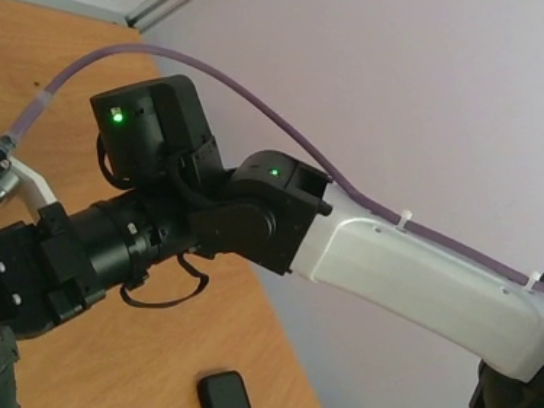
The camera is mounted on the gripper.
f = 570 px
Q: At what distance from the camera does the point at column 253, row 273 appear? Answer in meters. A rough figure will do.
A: 0.81 meters
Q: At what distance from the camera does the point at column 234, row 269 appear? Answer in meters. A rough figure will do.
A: 0.77 meters
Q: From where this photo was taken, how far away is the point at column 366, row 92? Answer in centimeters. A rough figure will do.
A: 77 centimeters
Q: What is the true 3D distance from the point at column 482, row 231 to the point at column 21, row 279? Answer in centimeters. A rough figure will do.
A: 60 centimeters
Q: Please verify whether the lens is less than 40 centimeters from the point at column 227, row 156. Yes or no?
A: No
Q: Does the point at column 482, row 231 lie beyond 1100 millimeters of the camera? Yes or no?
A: No
